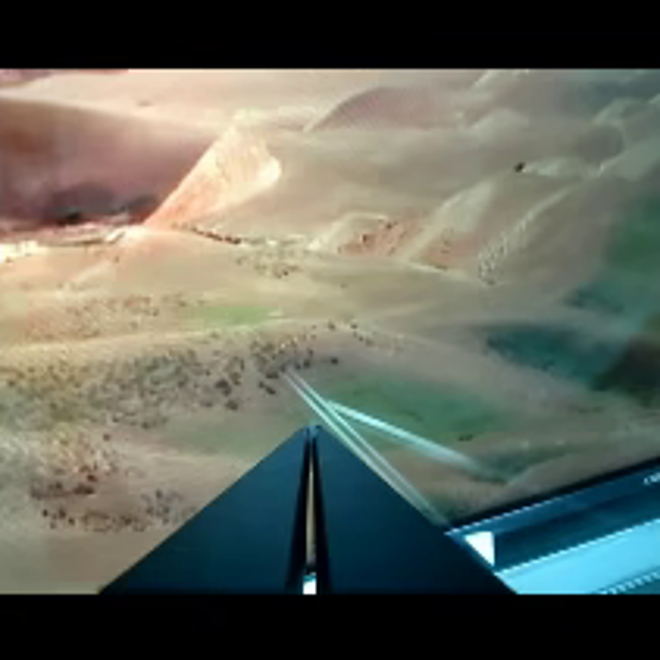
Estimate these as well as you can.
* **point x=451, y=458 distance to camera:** 381 millimetres
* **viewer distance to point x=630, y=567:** 451 millimetres
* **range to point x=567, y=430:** 404 millimetres
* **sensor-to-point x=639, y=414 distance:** 419 millimetres
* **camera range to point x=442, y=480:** 383 millimetres
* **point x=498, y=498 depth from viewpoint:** 401 millimetres
